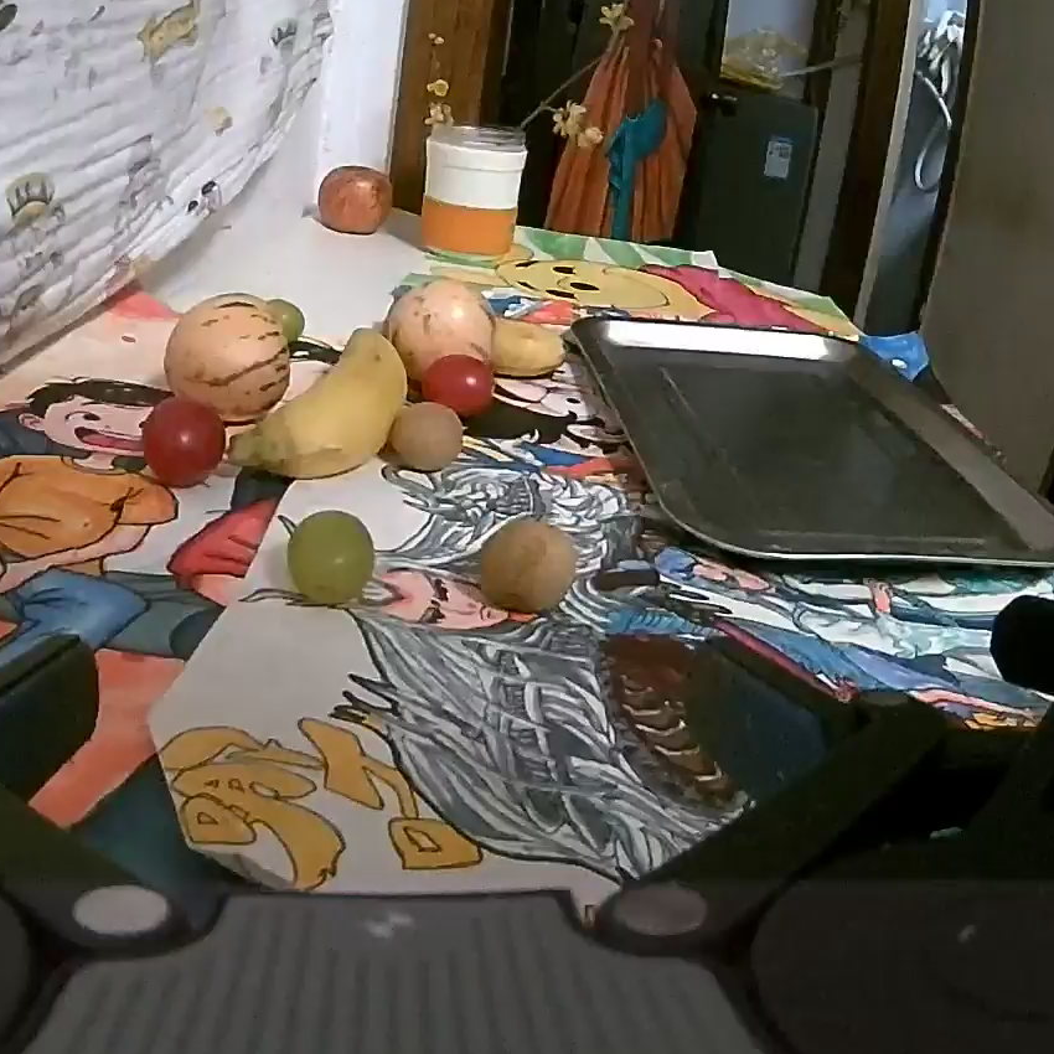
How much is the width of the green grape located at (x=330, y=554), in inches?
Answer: 1 in
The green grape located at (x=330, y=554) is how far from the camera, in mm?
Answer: 261 mm
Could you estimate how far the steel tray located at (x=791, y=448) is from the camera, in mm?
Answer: 428 mm
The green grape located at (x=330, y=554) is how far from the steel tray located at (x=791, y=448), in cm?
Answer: 28 cm
